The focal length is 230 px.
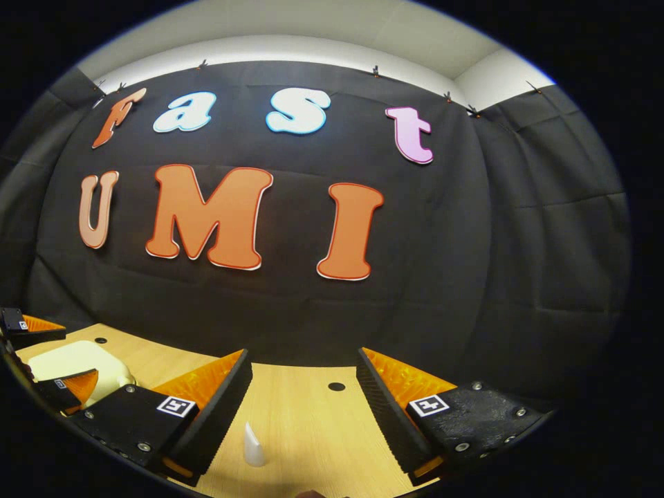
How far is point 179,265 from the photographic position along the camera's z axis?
1.653ft

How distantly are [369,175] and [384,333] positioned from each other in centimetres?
56.0

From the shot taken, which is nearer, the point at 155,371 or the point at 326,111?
the point at 155,371

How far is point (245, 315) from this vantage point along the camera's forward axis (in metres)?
0.565

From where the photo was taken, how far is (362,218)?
2.018ft

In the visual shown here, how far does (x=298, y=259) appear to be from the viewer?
580mm

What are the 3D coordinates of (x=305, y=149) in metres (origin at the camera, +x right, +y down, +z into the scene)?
(-0.066, -0.317, 0.566)

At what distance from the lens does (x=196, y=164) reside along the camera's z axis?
1.632ft

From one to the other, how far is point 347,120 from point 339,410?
3.051ft

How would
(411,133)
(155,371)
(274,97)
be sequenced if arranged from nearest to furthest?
(155,371) → (274,97) → (411,133)

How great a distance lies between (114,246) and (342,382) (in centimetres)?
85.7

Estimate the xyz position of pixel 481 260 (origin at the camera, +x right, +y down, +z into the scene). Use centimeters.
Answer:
(53.6, 4.0, 66.5)

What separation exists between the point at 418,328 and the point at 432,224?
1.273 feet

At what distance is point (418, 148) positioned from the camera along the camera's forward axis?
64.7 centimetres

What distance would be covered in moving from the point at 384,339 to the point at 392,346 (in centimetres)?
5.0

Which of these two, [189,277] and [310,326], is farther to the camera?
[310,326]

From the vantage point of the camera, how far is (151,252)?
0.477 metres

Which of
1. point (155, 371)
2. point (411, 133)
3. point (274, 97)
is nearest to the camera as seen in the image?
point (155, 371)

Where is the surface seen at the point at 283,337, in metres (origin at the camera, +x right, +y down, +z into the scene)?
(-0.138, 0.299, 0.600)

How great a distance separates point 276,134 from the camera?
546 millimetres

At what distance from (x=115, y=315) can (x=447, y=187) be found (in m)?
1.258

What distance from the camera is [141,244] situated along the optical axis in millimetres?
466

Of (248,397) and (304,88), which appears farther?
(304,88)
